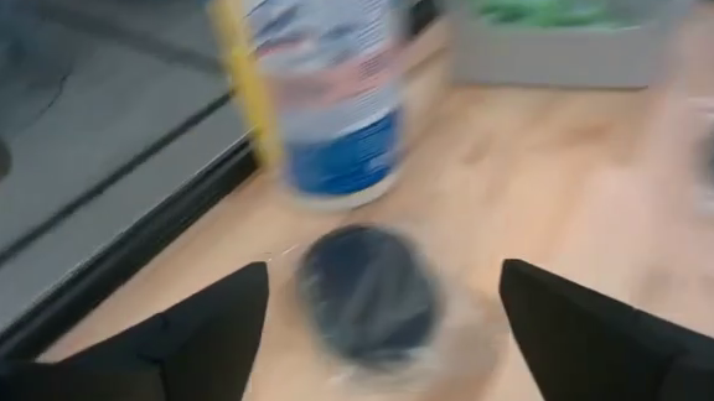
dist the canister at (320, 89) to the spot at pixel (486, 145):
17 cm
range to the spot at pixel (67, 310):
25 cm
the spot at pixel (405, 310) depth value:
23 cm
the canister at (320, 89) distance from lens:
22 cm
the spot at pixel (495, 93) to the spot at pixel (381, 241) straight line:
21 cm
